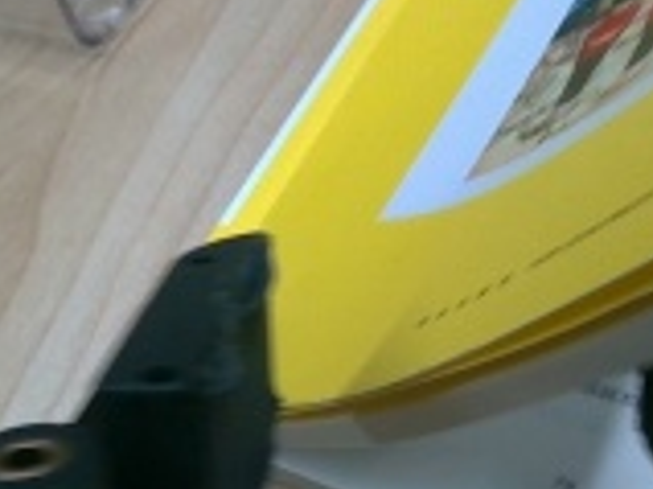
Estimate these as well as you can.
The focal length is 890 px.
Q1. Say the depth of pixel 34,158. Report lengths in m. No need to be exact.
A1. 0.22 m

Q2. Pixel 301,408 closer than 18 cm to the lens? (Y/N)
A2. Y

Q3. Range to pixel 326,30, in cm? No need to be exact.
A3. 23 cm

